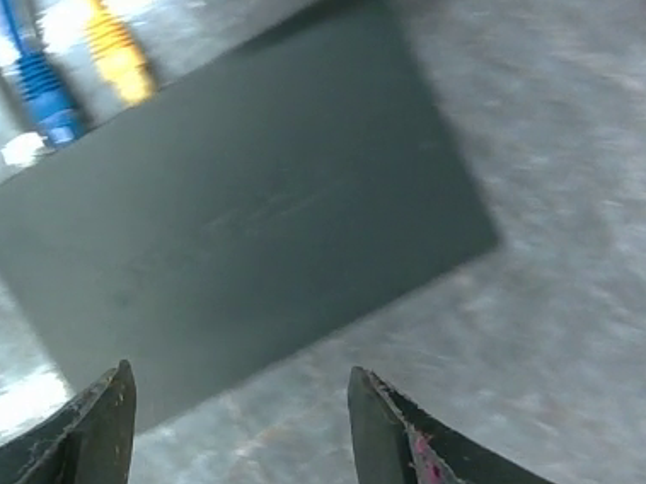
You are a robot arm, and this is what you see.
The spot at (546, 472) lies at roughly 0.275 m from the camera.
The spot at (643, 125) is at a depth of 0.261 m.
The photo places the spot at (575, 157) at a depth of 0.260 m.
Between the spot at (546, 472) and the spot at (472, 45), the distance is 0.170 m.
